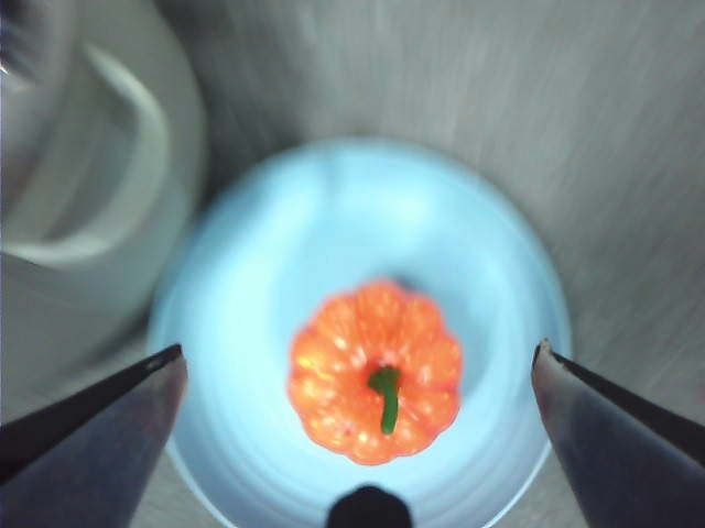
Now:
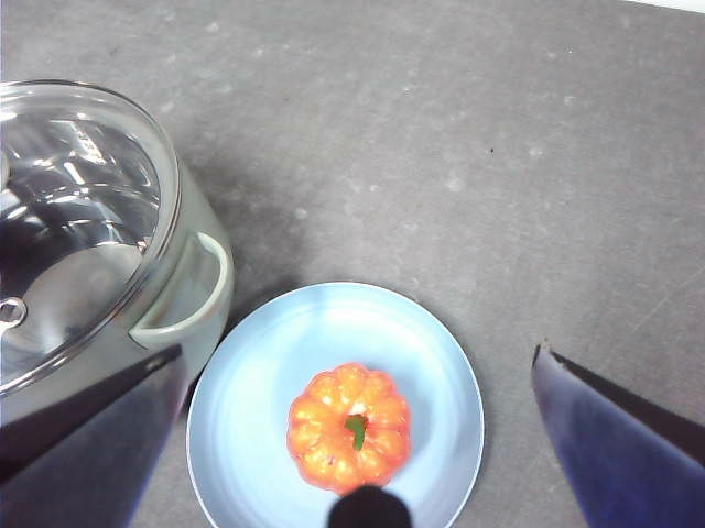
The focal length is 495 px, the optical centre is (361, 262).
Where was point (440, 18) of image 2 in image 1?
out of view
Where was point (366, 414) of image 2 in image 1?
[400, 366]
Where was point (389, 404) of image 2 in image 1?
[435, 352]
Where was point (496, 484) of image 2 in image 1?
hidden
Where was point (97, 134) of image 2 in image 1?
out of view
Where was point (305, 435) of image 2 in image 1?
[311, 392]
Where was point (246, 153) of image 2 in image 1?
out of view
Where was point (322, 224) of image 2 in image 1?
[338, 47]
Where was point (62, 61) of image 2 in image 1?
out of view
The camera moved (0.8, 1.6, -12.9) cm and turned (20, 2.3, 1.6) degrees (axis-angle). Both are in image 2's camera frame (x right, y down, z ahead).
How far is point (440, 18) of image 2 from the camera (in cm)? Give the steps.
Match in image 1: out of view, so can't triangulate
Depth ~ 59.7 cm
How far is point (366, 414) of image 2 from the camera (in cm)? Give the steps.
Match in image 1: (400, 366)
Lens distortion: small
Without the rotation = (400, 366) rotated by (-20, -2.3, -1.6) degrees = (390, 568)
Shift in y = 568 - 414 = 154 px
Pixels from centre = 568 - 262 = 306 px
Depth = (focal length * move down - pixels from centre * move ahead) / shift = (495 * 1.6 - 306 * (-12.9)) / 154 = (792 - (-3947.4)) / 154 = 4739.4 / 154 = 30.8 cm
